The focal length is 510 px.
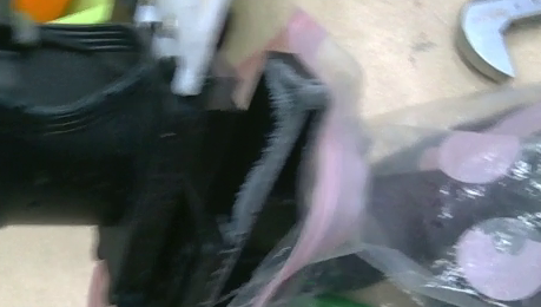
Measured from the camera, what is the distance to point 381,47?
305mm

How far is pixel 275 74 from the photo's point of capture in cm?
12.5

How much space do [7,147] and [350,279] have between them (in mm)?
141

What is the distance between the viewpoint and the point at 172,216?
141mm

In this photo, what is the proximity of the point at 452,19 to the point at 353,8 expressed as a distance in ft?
0.185

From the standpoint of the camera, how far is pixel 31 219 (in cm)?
13.6

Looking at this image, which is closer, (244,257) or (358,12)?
(244,257)

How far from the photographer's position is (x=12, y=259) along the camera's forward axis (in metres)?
0.290

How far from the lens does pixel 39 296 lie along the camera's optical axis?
279mm

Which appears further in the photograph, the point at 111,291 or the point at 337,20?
the point at 337,20

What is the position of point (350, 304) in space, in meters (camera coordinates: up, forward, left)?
(-0.064, 0.215, -0.034)

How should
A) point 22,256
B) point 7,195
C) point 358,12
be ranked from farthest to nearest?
point 358,12 > point 22,256 > point 7,195

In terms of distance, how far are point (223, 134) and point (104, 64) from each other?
0.123 feet

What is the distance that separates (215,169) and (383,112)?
0.552 feet

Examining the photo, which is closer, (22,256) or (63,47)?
(63,47)

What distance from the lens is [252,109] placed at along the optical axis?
0.433ft

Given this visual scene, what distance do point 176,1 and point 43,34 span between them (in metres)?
0.041

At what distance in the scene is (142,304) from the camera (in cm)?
15.4

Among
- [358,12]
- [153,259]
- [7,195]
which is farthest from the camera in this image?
[358,12]

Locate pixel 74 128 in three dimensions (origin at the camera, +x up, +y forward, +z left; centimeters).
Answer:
(0.6, 12.7, 5.0)

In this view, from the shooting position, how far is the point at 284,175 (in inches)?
5.35

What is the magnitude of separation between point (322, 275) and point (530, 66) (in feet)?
0.572

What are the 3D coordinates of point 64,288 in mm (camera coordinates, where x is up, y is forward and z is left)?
(-77, 279, 118)
